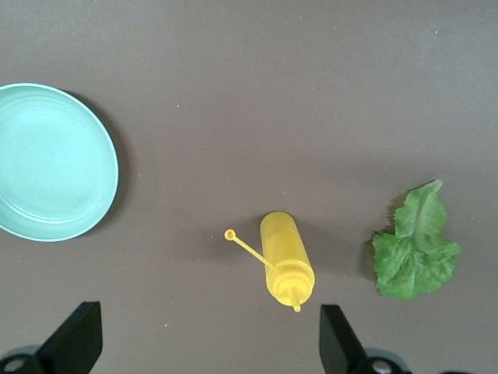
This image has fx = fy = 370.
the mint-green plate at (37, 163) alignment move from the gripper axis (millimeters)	244 left, 41 up
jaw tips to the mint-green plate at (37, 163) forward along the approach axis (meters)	0.32
